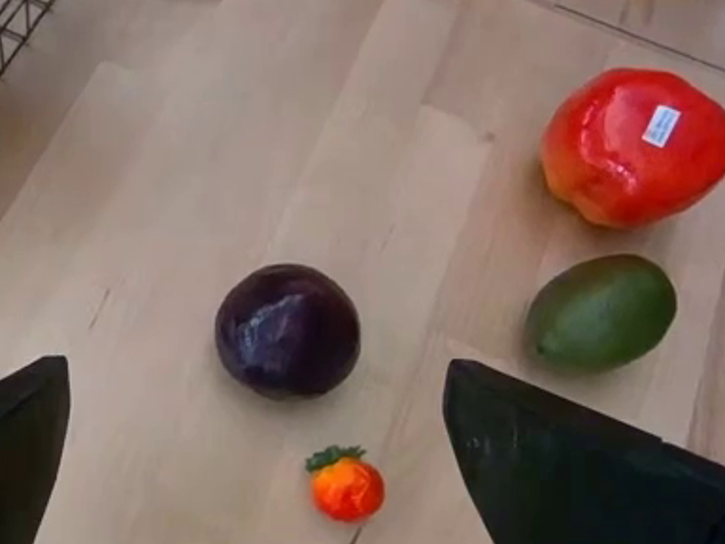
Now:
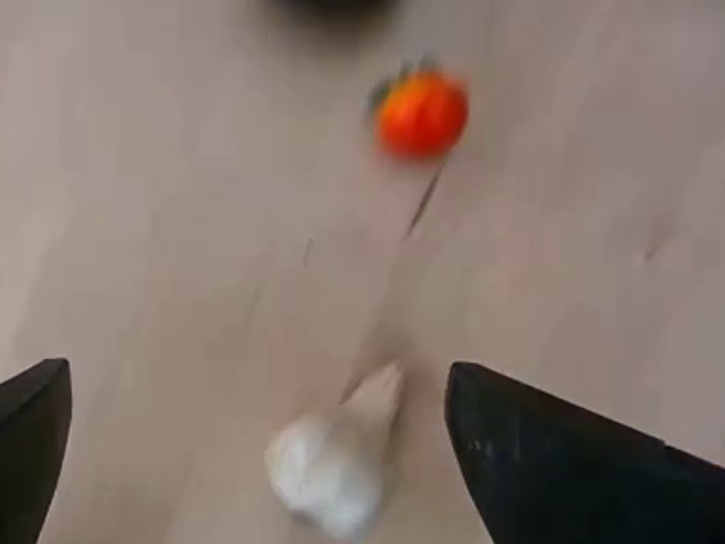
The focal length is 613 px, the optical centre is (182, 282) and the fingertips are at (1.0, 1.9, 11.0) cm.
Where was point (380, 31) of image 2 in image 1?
[316, 408]
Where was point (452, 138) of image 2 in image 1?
[369, 514]
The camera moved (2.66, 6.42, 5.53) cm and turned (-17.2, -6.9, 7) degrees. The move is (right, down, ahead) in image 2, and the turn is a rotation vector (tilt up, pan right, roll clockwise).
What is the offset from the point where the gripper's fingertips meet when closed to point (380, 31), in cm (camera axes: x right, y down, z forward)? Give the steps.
Same point in image 1: (316, 408)
Lens distortion: small
With the camera's turn undone = (316, 408) rotated by (17.2, 6.9, -7) degrees = (397, 201)
Shift in y = 201 − 31 = 170 px
Pixels from centre = 201 − 282 = -81 px
Depth = (focal length × move down − pixels from centre × move ahead) / shift = (613 × 6.42 − (-81) × 5.53) / 170 = (3935.46 − (-447.93)) / 170 = 4383.39 / 170 = 25.8 cm
Right of the camera ≈ 8.4 cm
Down from the camera ≈ -10.7 cm
From the fingertips = (right, down, depth) − fingertips = (8.4, -10.7, 25.8) − (1.0, 1.9, 11.0) = (7.4, -12.6, 14.8) cm
Between the fingers? no
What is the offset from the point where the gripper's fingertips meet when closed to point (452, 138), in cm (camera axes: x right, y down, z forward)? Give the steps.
Same point in image 1: (369, 514)
Lens distortion: small
With the camera's turn undone = (369, 514) rotated by (17.2, 6.9, -7) degrees = (455, 298)
Shift in y = 298 − 138 = 160 px
Pixels from centre = 298 − 282 = 16 px
Depth = (focal length × move down − pixels from centre × move ahead) / shift = (613 × 6.42 − 16 × 5.53) / 160 = (3935.46 − 88.48) / 160 = 3846.98 / 160 = 24.0 cm
Right of the camera = (x − centre x) × depth / focal length = (452 − 182) × 24.0 / 613 = 10.6 cm
Down from the camera = (y − centre y) × depth / focal length = (138 − 282) × 24.0 / 613 = -5.6 cm
From the fingertips = (right, down, depth) − fingertips = (10.6, -5.6, 24.0) − (1.0, 1.9, 11.0) = (9.6, -7.5, 13.0) cm
Between the fingers? no
